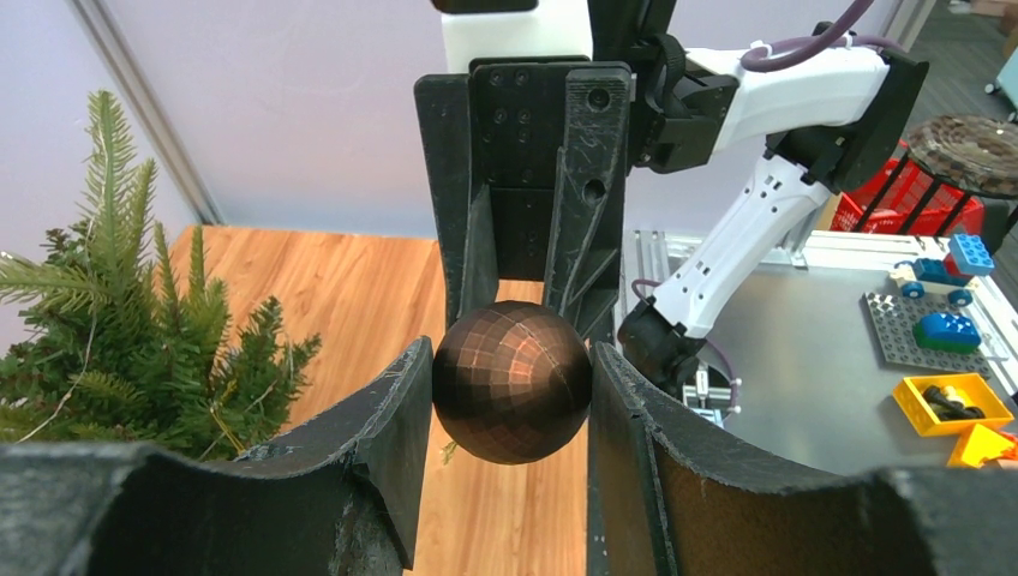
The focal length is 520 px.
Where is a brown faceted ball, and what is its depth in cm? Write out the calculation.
Pixel: (514, 372)
Opposite edges: (512, 301), (512, 463)
Span in the image = 463 - 301 = 162 px
Real span ≈ 4.4 cm
Distance = focal length × real span / span in the image = 520 × 4.4 / 162 = 14.1 cm
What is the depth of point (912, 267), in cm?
78.3
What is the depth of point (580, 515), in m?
0.569
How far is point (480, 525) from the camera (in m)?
0.563
